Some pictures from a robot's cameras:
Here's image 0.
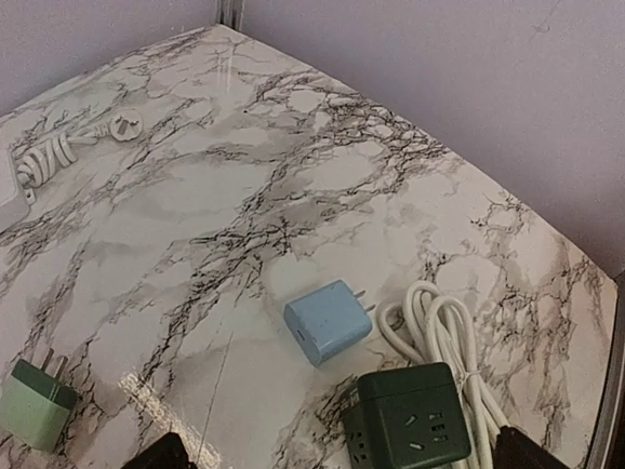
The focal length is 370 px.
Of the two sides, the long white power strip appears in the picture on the left.
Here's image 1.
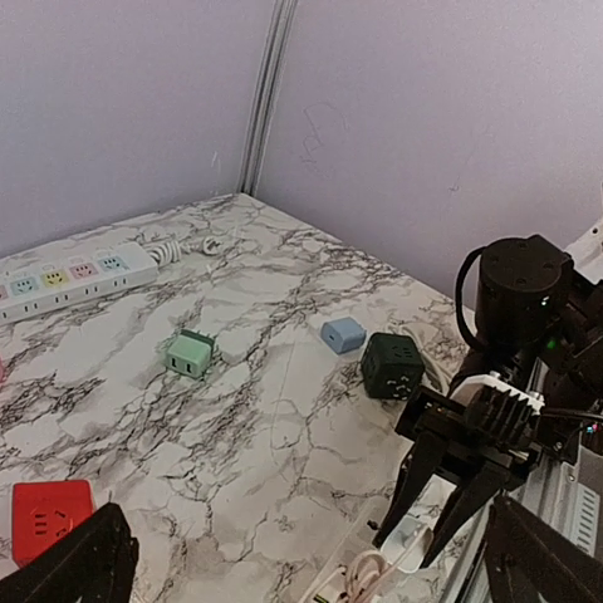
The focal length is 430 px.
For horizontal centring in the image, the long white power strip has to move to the right.
